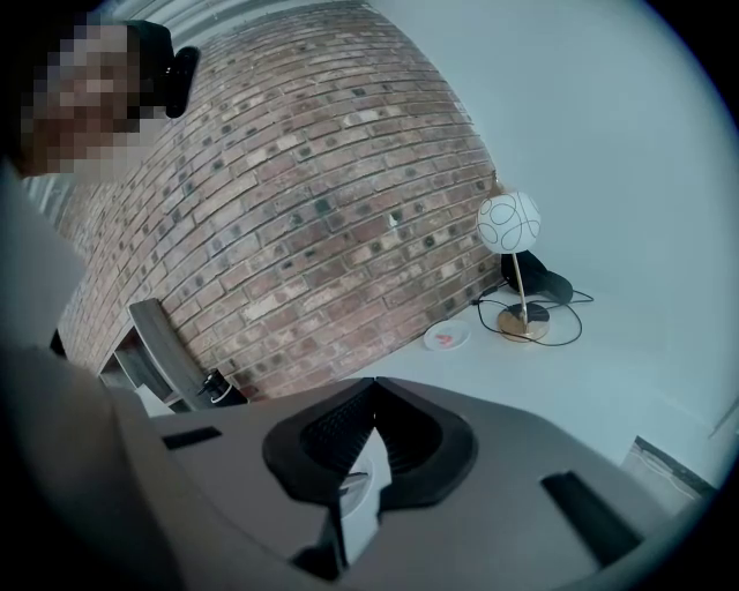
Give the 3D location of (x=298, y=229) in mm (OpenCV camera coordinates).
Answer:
(-213, -177, 458)

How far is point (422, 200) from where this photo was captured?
521 mm

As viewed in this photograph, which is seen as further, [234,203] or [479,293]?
[479,293]

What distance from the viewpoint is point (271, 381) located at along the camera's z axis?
0.520m

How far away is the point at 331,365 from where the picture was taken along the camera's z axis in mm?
556

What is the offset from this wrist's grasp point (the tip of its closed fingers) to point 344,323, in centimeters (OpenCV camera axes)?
(-8.4, 4.8, 43.3)

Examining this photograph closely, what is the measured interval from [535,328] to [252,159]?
3.026ft

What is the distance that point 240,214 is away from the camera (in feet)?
1.346

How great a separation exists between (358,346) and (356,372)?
9.9 centimetres

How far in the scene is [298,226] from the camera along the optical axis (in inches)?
17.99

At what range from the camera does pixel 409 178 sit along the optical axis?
19.61 inches

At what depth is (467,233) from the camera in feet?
1.899

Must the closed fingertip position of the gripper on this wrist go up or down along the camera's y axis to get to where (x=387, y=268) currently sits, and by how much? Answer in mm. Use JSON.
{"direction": "up", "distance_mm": 125}

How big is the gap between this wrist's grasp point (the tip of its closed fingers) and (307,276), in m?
0.435

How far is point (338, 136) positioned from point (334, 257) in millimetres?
382

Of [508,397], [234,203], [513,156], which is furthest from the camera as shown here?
[513,156]

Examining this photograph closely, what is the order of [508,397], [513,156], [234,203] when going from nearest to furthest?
[508,397], [234,203], [513,156]

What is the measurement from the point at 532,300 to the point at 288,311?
2.562ft

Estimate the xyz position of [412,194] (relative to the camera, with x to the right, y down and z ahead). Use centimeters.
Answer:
(12.4, -31.0, 51.0)

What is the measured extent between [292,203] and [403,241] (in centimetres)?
34.9

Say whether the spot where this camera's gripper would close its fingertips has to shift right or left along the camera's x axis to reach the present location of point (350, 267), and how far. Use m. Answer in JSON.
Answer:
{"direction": "left", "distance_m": 0.062}

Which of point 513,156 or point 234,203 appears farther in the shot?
point 513,156

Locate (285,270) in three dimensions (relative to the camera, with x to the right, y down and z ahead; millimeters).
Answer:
(-253, -60, 471)

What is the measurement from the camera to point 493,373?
0.342 metres

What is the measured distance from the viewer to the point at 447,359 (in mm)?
453

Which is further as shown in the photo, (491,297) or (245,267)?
(491,297)

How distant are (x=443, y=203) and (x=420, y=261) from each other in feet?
0.721
